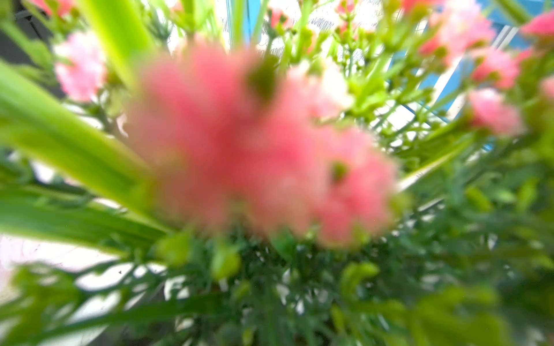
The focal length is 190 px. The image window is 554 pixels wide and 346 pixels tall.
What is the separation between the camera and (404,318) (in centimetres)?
6.6

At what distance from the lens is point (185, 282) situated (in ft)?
0.299

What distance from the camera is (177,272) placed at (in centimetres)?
9.9

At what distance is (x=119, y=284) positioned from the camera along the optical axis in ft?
0.330

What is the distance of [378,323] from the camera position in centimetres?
8.2

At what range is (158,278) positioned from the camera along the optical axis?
12.3 centimetres

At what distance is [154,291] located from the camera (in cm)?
11.9

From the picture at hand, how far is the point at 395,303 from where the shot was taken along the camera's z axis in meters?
0.070

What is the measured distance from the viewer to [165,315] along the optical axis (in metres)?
0.077
